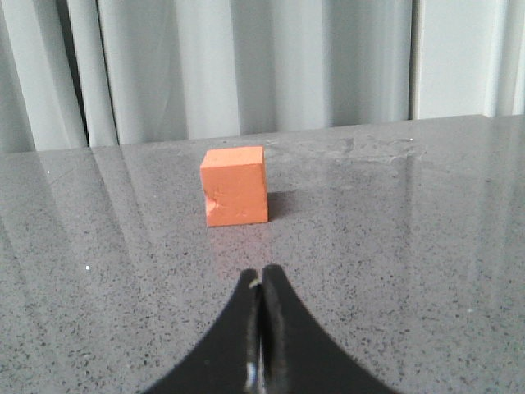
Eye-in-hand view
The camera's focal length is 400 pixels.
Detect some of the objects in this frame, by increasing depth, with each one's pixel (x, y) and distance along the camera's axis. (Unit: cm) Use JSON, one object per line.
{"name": "orange cube", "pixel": [233, 179], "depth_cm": 37.9}
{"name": "white curtain", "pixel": [74, 73], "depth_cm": 72.2}

